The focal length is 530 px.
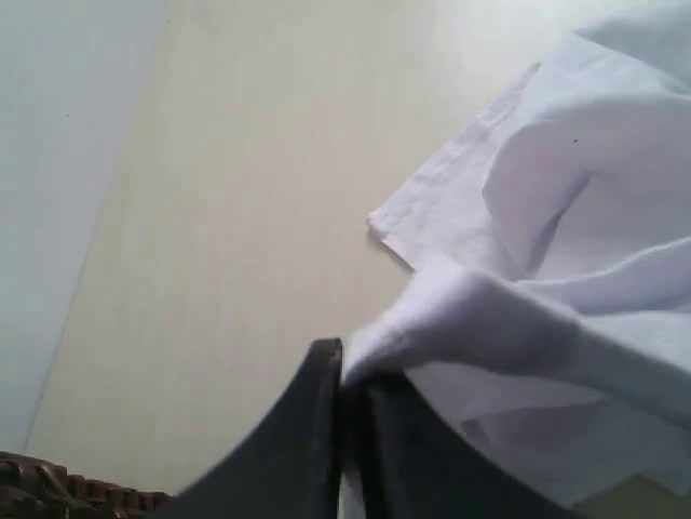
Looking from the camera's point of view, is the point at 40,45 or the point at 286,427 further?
the point at 40,45

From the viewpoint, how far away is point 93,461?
1.370 ft

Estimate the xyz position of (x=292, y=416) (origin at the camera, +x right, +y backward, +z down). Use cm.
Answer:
(-0.8, -8.3, 2.8)

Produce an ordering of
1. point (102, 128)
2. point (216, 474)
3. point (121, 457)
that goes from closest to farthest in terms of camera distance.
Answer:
1. point (216, 474)
2. point (121, 457)
3. point (102, 128)

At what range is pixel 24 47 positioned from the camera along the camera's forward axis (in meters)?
0.495

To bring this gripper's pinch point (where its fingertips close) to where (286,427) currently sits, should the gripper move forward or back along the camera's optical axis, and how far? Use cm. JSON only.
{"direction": "back", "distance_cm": 3.9}

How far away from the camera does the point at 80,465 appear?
0.420 m

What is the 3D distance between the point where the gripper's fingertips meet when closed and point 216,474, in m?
0.054

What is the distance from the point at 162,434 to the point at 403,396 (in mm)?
369

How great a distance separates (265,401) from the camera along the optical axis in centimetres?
38.2

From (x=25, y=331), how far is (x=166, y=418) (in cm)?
18.2

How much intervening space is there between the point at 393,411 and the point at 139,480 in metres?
0.380

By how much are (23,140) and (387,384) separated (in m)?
0.513

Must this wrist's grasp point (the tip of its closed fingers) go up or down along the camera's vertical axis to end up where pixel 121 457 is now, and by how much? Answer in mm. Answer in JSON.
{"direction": "down", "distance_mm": 137}

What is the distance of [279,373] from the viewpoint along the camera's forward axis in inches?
15.22

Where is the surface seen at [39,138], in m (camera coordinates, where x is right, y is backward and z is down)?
(-0.286, -0.507, -0.091)

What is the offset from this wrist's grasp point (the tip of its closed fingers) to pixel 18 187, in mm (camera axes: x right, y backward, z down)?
(-296, -368, -75)

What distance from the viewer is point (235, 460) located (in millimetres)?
72

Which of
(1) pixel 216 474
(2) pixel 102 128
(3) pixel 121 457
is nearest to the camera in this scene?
(1) pixel 216 474

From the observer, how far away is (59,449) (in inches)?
17.07

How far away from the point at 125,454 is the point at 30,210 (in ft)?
0.799

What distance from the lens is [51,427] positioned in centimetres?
44.7

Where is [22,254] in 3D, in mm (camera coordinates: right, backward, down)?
(-292, -490, 17)

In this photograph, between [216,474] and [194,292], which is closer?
[216,474]

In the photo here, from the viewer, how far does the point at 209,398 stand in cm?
40.3

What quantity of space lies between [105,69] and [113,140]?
0.075 metres
